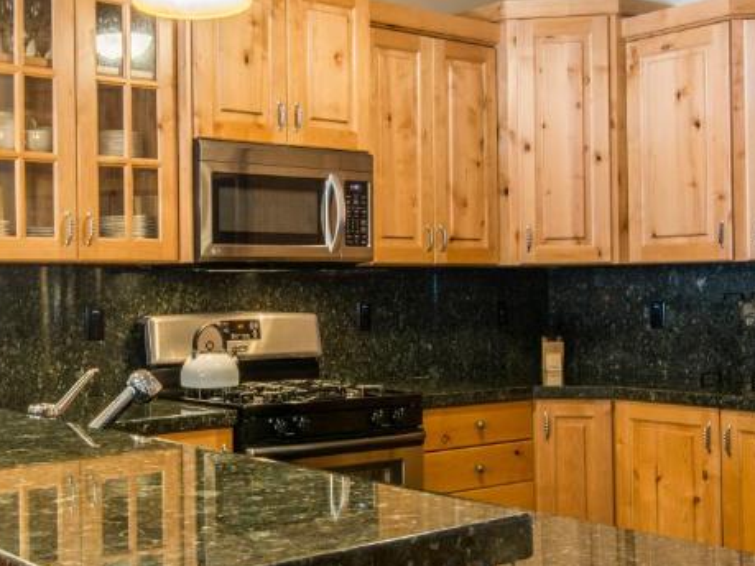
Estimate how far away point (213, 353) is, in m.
3.470
